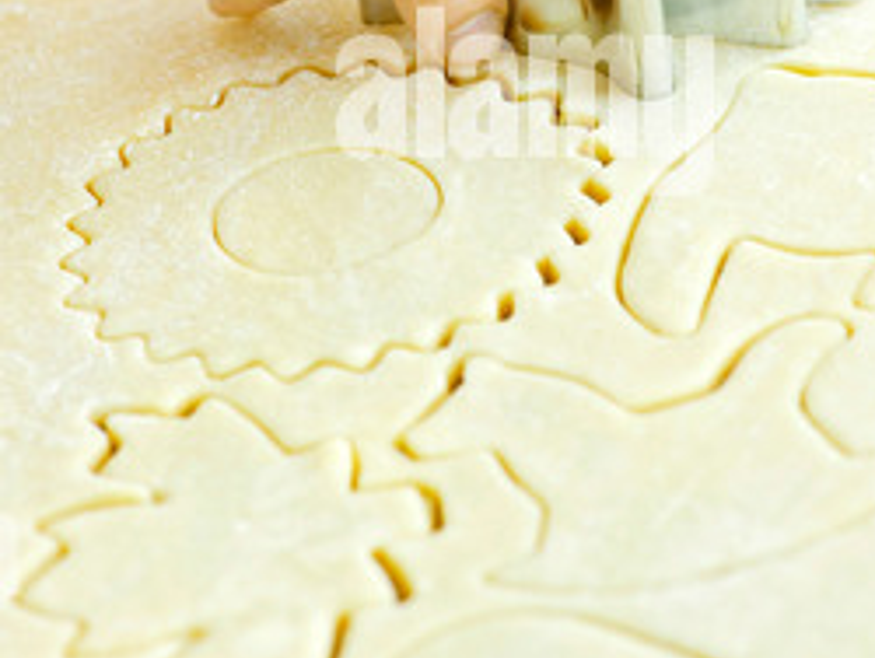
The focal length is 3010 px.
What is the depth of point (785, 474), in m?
0.439
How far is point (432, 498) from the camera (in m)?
0.445
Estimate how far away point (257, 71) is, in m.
0.541
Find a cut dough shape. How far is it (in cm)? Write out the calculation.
Position in the image: (306, 260)
Edges: (75, 267), (579, 197)
Size in pixels = sqrt((579 - 75)^2 + (267 - 197)^2) = 509 px
True size: about 8.3 cm
Distance = focal length * true size / size in pixels = 3010 * 8.3 / 509 = 49.1 cm
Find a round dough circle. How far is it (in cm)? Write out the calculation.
Position in the image: (327, 211)
Edges: (215, 229), (439, 190)
Size in pixels = sqrt((439 - 215)^2 + (229 - 190)^2) = 227 px
True size: about 3.8 cm
Distance = focal length * true size / size in pixels = 3010 * 3.8 / 227 = 50.4 cm
